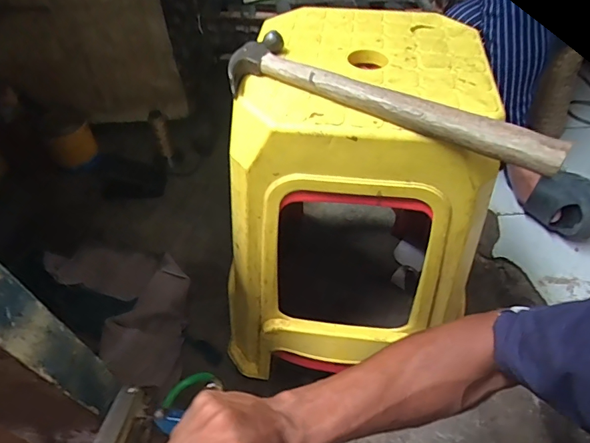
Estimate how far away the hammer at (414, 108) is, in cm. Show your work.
Edges: (230, 57), (571, 145)
Real span parallel to the image plane: about 32.7 cm
Span in the image = sqrt((571 - 230)^2 + (145 - 57)^2) = 352 px
Focal length: about 430 px
Depth = focal length * real span / span in the image = 430 * 32.7 / 352 = 39.9 cm
